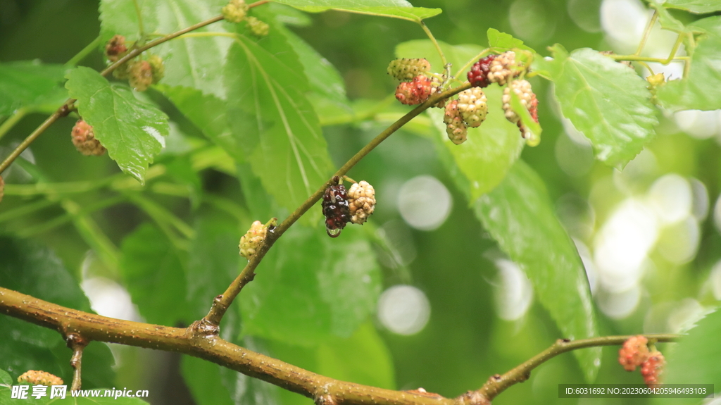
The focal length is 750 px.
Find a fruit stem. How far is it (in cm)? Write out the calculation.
Position in the image: (433, 41)
Opposite edges: (420, 20), (447, 63)
Apparent size = sqrt((447 - 420)^2 + (63 - 20)^2) = 51 px
Physical size: about 2.0 cm
Distance = focal length * physical size / apparent size = 750 * 2.0 / 51 = 29.4 cm
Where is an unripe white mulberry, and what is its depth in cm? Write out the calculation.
Position in the image: (39, 378)
Opposite edges: (18, 377), (62, 380)
Apparent size = sqrt((62 - 18)^2 + (380 - 377)^2) = 44 px
Physical size: about 1.7 cm
Distance = focal length * physical size / apparent size = 750 * 1.7 / 44 = 29.0 cm
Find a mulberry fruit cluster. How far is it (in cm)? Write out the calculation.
Position in the image: (526, 102)
Opposite edges: (517, 80), (524, 137)
Apparent size = sqrt((524 - 517)^2 + (137 - 80)^2) = 57 px
Physical size: about 1.9 cm
Distance = focal length * physical size / apparent size = 750 * 1.9 / 57 = 25.0 cm
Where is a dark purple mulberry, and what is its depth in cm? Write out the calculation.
Position in the image: (335, 209)
Opposite edges: (334, 237), (336, 184)
Apparent size = sqrt((336 - 334)^2 + (237 - 184)^2) = 53 px
Physical size: about 1.8 cm
Distance = focal length * physical size / apparent size = 750 * 1.8 / 53 = 25.5 cm
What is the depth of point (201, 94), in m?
0.367
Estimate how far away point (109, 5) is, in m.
0.350
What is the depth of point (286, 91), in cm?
34.2
